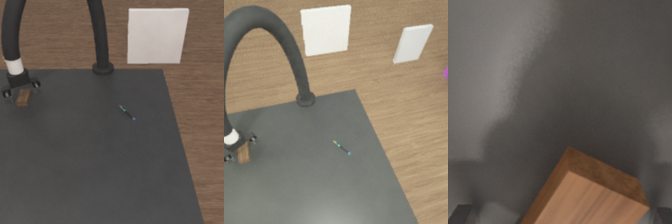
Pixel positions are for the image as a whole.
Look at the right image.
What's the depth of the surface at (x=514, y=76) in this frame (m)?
0.105 m.
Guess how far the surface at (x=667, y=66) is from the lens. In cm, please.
10.2 cm.
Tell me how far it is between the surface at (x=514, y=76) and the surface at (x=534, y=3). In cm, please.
2.6 cm.
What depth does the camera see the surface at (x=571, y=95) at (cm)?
10.7 cm.
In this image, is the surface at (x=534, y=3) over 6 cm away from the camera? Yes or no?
Yes.
